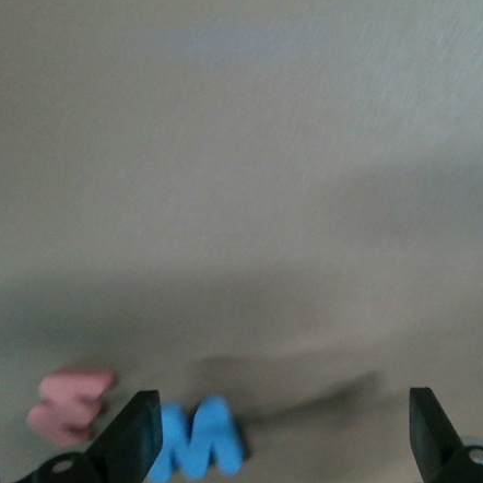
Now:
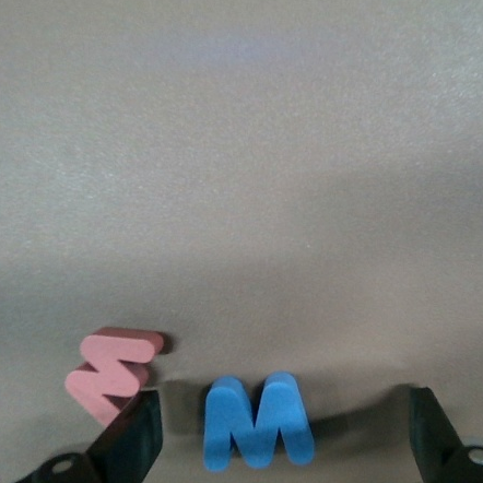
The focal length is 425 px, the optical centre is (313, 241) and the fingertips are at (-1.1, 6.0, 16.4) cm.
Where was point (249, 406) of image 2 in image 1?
[185, 428]
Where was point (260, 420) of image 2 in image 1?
[195, 438]
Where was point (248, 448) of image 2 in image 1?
[186, 463]
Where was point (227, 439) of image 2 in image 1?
[168, 458]
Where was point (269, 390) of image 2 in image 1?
[201, 412]
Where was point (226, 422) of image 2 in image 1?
[167, 442]
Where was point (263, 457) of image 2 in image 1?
[199, 470]
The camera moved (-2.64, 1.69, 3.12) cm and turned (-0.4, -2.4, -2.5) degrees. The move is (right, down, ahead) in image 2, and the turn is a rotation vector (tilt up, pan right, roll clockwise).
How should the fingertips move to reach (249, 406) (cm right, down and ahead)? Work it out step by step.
Same point in image 1: (185, 428)
Lens distortion: small
Without the rotation = (185, 428) rotated by (0.4, 2.4, 2.5) degrees = (197, 417)
Shift in x = 197 - 249 = -52 px
Pixels from centre = 197 - 313 = -116 px
Depth = (focal length · move right - pixels from centre · move ahead) / shift = (425 · (-2.64) - (-116) · 3.12) / (-52) = (-1122 - (-361.92)) / (-52) = -760.08 / (-52) = 14.6 cm
Right of the camera = (x - centre x) · depth / focal length = (249 - 313) · 14.6 / 425 = -2.2 cm
Down from the camera = (y - centre y) · depth / focal length = (406 - 241) · 14.6 / 425 = 5.7 cm
From the fingertips = (right, down, depth) - fingertips = (-2.2, 5.7, 14.6) - (-1.1, 6.0, 16.4) = (-1.1, -0.3, -1.8) cm
Would closing now pinch that exact spot? yes
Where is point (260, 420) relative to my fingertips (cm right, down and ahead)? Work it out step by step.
Same point in image 1: (195, 438)
Lens distortion: small
Without the rotation = (195, 438) rotated by (0.4, 2.4, 2.5) degrees = (206, 427)
Shift in x = 206 - 260 = -54 px
Pixels from centre = 206 - 313 = -107 px
Depth = (focal length · move right - pixels from centre · move ahead) / shift = (425 · (-2.64) - (-107) · 3.12) / (-54) = (-1122 - (-333.84)) / (-54) = -788.16 / (-54) = 14.6 cm
Right of the camera = (x - centre x) · depth / focal length = (260 - 313) · 14.6 / 425 = -1.8 cm
Down from the camera = (y - centre y) · depth / focal length = (420 - 241) · 14.6 / 425 = 6.1 cm
From the fingertips = (right, down, depth) - fingertips = (-1.8, 6.1, 14.6) - (-1.1, 6.0, 16.4) = (-0.7, 0.1, -1.8) cm
Would closing now pinch that exact spot? yes
